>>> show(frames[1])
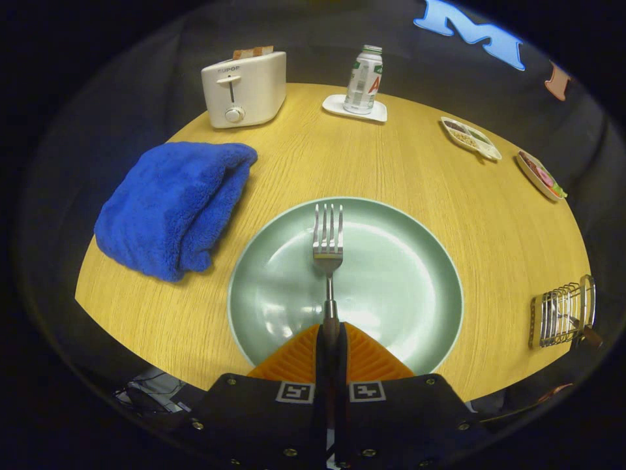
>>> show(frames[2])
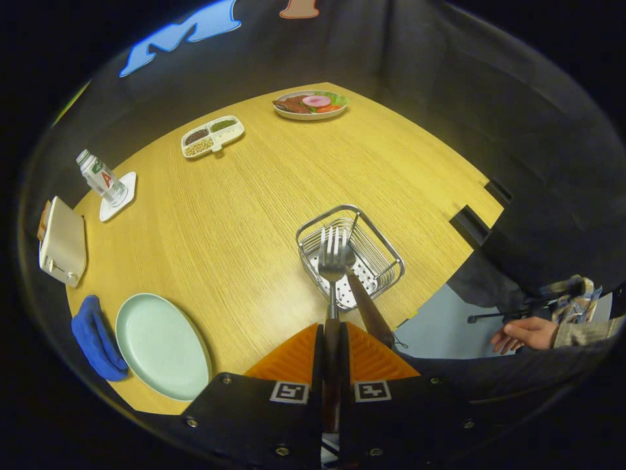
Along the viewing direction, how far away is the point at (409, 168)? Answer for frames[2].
Looks like 38.0 centimetres.
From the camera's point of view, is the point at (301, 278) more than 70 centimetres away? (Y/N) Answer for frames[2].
N
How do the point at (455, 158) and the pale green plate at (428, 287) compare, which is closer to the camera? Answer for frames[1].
Closer: the pale green plate at (428, 287)
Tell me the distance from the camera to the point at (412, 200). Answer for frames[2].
33.9 centimetres from the camera.
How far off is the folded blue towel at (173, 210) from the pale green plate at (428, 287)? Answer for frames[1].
Roughly 24.0 centimetres in a straight line.
